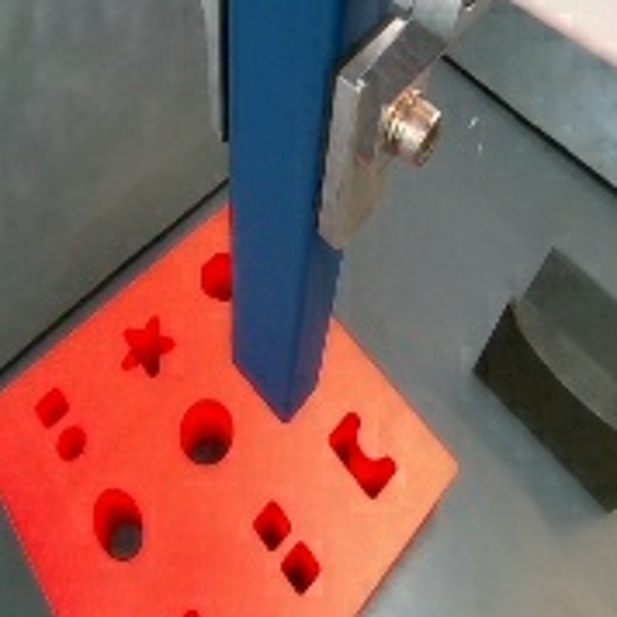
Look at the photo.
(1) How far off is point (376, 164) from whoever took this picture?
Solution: 13.4 cm
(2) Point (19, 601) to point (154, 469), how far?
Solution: 11.4 cm
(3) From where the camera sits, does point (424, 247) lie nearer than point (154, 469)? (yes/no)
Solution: no
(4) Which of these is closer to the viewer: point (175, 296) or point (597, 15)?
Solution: point (597, 15)
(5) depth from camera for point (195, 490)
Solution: 34.0 cm
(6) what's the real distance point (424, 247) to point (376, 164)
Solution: 38.6 cm
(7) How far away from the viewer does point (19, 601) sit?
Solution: 34.5 cm
